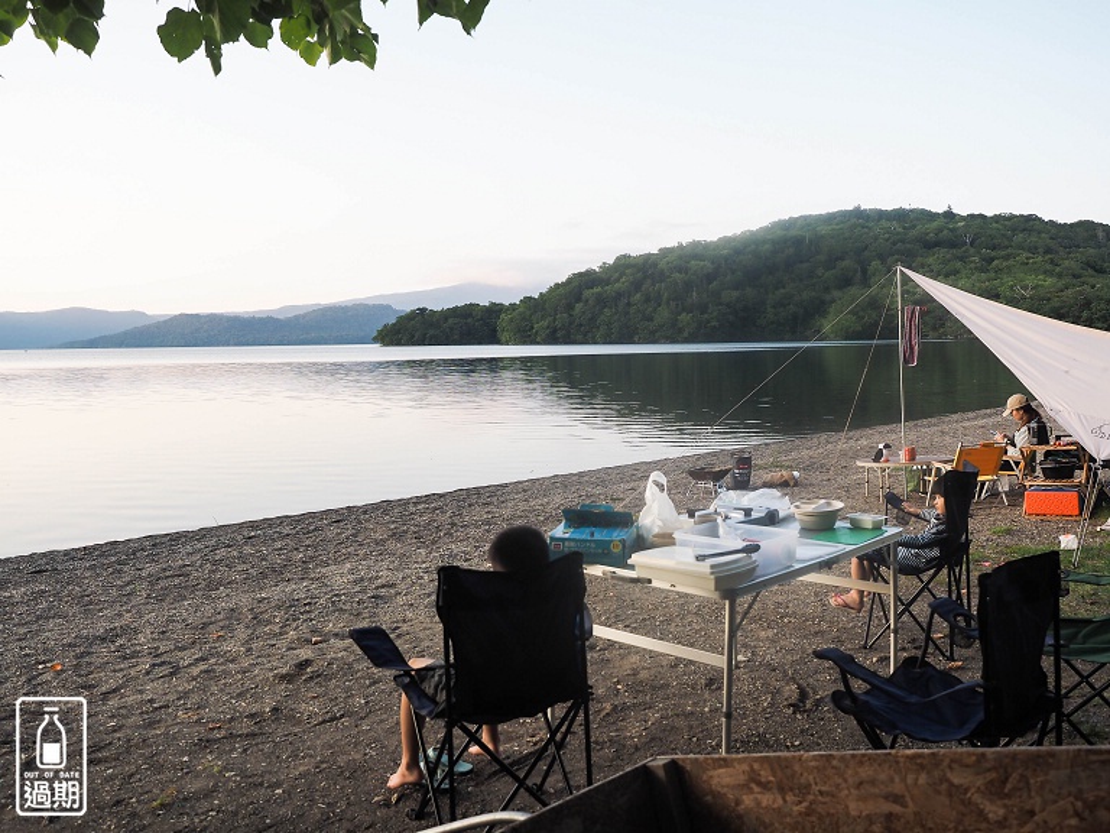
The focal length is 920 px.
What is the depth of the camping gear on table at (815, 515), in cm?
407.8
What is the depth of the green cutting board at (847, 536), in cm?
401.2
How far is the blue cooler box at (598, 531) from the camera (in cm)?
375.6
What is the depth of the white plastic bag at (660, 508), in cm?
390.4
